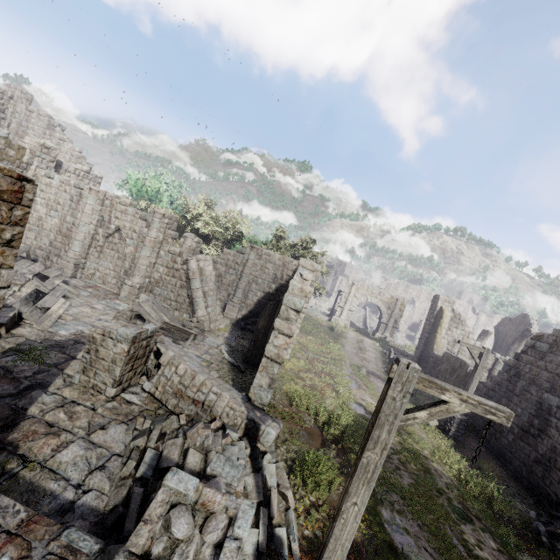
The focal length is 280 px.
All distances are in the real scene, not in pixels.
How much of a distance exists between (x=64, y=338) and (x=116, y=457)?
6479 millimetres

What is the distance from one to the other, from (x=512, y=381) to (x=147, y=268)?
21.5 m

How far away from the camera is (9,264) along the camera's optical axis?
425cm

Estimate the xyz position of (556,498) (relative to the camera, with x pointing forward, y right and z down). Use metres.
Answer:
(10.49, 10.34, 8.18)

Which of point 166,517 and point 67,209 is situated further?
point 67,209

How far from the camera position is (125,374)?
8531mm

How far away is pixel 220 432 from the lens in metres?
7.41

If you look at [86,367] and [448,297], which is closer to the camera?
[86,367]

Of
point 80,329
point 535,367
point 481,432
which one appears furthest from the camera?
point 481,432

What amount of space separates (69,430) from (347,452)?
835cm

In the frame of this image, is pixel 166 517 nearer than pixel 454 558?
Yes

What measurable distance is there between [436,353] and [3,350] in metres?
26.0

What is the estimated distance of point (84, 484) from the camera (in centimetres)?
562

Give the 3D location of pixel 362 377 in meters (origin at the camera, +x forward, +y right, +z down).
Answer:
(17.86, 5.27, 6.22)

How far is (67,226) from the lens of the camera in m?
18.7

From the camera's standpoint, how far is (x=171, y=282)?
18.0 meters

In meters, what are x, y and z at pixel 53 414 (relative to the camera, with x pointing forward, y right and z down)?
(7.04, -5.69, 3.38)

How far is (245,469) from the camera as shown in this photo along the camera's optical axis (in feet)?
21.4

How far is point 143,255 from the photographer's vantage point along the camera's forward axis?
17.5 metres

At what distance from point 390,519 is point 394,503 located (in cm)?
68

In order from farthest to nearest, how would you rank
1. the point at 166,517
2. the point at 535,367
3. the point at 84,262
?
the point at 84,262, the point at 535,367, the point at 166,517

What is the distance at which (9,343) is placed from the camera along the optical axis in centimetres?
926

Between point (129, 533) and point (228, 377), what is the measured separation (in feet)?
23.5
